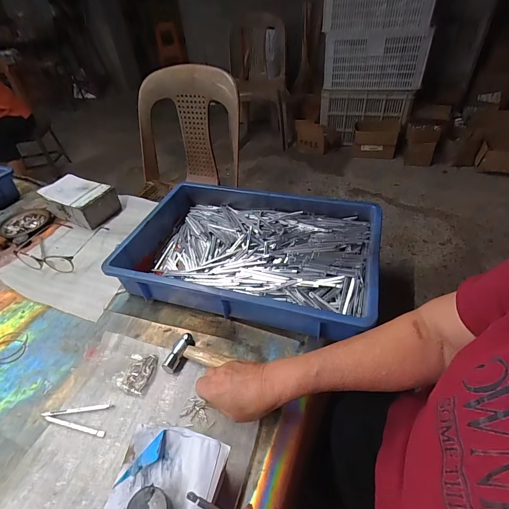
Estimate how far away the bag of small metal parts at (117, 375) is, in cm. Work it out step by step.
Opposite edges: (85, 357), (157, 365)
Real span: about 10.3 cm
Apparent span = sqrt((157 - 85)^2 + (365 - 357)^2) = 72 px
Focal length: about 310 px
Distance = focal length * real span / apparent span = 310 * 10.3 / 72 = 44.3 cm
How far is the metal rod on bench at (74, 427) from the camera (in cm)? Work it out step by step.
Opposite edges: (44, 418), (105, 435)
Real span: about 8.1 cm
Apparent span = sqrt((105 - 44)^2 + (435 - 418)^2) = 63 px
Distance = focal length * real span / apparent span = 310 * 8.1 / 63 = 39.9 cm
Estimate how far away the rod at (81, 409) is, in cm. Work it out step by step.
Opposite edges: (41, 415), (114, 405)
Real span: about 9.7 cm
Apparent span = sqrt((114 - 41)^2 + (415 - 405)^2) = 74 px
Distance = focal length * real span / apparent span = 310 * 9.7 / 74 = 40.6 cm
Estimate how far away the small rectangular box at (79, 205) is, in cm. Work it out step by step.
Opposite edges: (38, 189), (118, 212)
Real span: about 20.0 cm
Apparent span = sqrt((118 - 38)^2 + (212 - 189)^2) = 83 px
Distance = focal length * real span / apparent span = 310 * 20.0 / 83 = 74.7 cm
